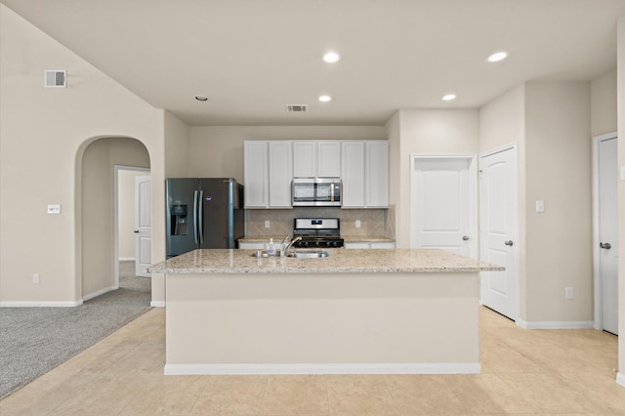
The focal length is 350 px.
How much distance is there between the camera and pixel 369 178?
5164 mm

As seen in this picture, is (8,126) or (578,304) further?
(8,126)

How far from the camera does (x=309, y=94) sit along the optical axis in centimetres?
402

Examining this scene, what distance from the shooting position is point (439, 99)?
4215 millimetres

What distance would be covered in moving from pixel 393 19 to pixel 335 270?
1.81 metres

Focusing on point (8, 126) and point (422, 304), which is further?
point (8, 126)

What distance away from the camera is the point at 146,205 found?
22.7 feet

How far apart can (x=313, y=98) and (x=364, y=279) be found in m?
2.42

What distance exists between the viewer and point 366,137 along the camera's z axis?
555cm

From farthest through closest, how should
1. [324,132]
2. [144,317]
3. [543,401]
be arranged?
[324,132] → [144,317] → [543,401]

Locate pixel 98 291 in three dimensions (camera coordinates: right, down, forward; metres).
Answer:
(-3.25, 1.27, 5.27)

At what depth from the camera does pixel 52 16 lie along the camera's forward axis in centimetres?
234

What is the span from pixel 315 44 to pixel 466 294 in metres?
2.30

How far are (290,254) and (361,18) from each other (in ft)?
7.12

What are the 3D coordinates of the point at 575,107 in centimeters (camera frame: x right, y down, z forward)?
(278, -106, 368)

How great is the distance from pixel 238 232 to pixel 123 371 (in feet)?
8.15

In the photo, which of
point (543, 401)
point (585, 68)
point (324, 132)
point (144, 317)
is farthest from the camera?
point (324, 132)

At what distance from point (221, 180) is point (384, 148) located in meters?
2.40

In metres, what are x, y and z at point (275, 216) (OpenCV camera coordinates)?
(-0.58, 0.13, 5.50)

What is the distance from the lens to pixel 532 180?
3680 mm

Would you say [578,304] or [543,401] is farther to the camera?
[578,304]

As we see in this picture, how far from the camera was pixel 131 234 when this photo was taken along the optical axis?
28.8ft

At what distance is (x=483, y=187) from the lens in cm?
450
